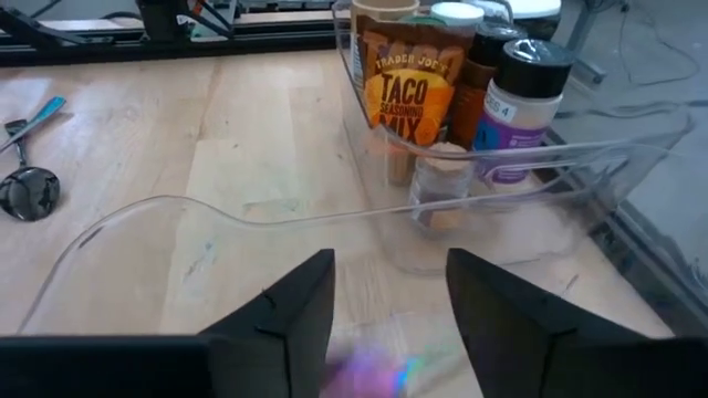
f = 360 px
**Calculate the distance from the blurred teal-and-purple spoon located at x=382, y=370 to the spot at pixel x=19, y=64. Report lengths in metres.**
0.572 metres.

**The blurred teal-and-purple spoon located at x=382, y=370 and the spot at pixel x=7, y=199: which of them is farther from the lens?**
The spot at pixel x=7, y=199.

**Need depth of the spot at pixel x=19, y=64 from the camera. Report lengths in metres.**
0.449 metres.

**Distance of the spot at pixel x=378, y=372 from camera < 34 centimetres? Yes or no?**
Yes.

